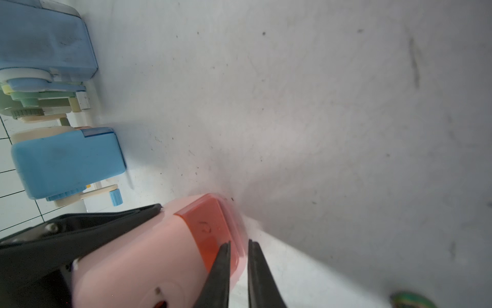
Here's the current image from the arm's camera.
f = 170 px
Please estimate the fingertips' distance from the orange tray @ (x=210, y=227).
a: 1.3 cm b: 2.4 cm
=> b
